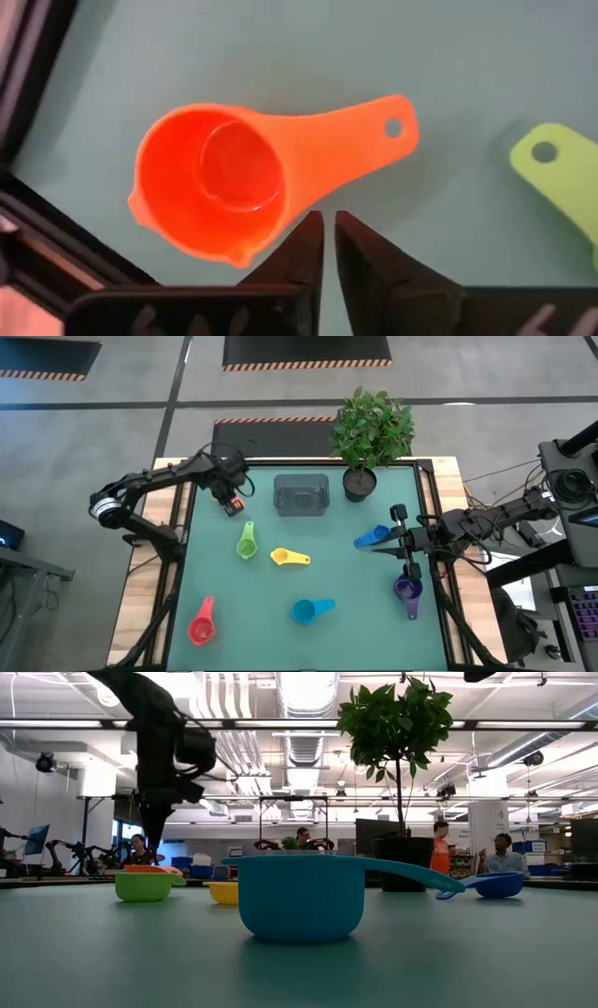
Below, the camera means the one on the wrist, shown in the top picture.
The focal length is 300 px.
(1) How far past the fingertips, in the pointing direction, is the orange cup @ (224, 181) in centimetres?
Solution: 7.2 cm.
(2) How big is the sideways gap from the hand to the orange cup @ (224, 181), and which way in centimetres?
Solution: 5.6 cm left.
